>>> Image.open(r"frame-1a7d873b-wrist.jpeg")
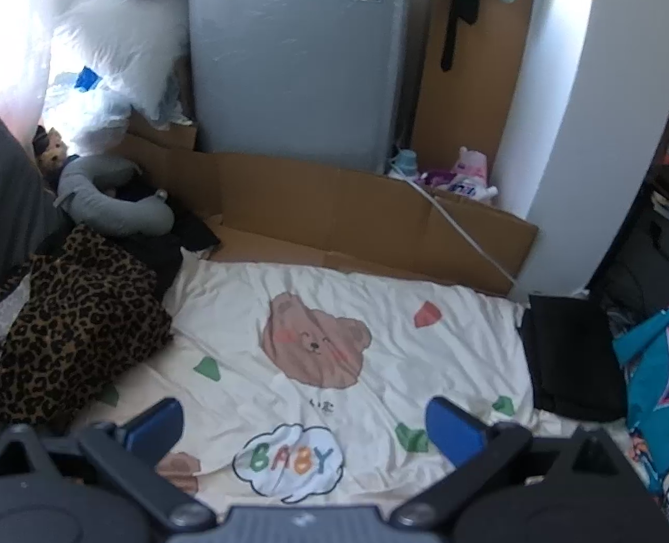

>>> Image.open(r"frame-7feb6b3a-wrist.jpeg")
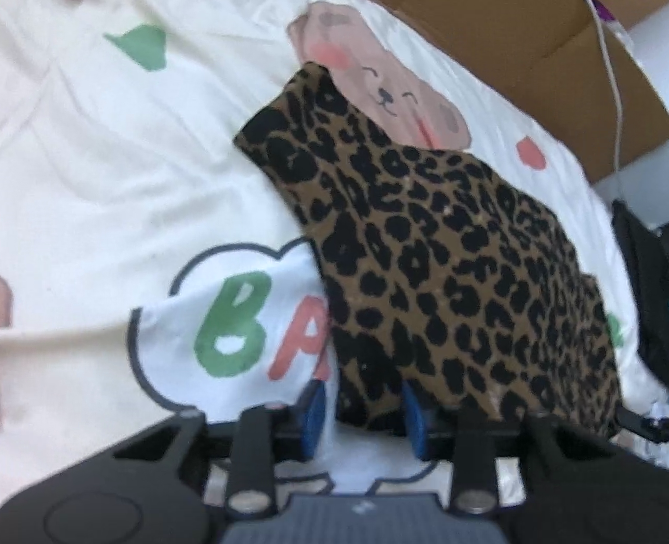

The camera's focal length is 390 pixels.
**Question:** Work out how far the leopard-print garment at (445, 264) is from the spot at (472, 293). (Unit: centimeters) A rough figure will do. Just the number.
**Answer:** 2

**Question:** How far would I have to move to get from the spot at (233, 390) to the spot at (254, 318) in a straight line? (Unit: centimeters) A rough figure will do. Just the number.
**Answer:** 3

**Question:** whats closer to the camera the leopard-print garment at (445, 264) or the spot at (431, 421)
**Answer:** spot at (431, 421)

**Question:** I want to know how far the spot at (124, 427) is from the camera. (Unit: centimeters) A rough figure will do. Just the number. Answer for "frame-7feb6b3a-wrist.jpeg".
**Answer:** 11

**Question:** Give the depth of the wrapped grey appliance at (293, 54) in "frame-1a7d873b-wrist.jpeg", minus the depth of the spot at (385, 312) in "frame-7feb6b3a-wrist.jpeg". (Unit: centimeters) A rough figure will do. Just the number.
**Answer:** 51

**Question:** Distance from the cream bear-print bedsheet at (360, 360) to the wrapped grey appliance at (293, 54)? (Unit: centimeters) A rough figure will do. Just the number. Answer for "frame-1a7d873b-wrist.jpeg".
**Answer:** 61

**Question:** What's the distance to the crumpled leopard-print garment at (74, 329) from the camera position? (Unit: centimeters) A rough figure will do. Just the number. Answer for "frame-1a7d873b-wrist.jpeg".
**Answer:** 50

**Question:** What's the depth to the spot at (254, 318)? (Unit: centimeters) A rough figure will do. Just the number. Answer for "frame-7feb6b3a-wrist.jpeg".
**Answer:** 15

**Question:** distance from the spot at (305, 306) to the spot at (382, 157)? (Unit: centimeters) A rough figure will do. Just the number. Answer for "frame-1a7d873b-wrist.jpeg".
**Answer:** 37

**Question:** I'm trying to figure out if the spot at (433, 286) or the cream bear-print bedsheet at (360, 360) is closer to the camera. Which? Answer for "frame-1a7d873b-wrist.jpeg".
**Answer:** cream bear-print bedsheet at (360, 360)

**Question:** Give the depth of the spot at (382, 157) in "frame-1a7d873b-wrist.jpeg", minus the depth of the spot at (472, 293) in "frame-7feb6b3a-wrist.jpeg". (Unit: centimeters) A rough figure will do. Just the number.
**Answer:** 61

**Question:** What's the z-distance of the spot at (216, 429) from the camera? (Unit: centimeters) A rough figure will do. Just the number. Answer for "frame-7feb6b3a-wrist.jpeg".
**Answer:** 9

